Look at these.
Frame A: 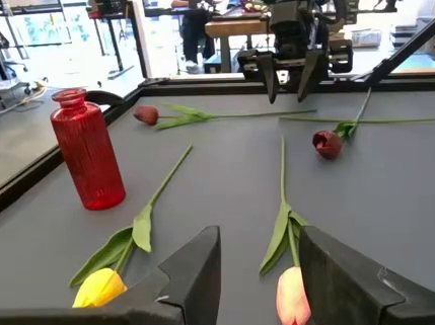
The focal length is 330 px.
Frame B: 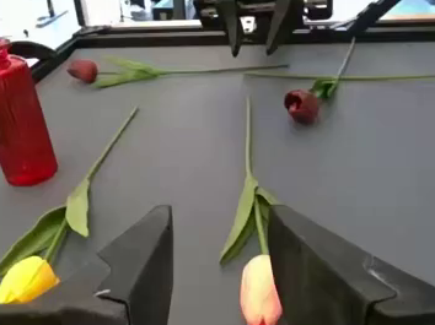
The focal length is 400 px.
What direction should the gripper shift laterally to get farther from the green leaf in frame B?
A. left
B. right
B.
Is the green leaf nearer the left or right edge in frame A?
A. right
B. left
B.
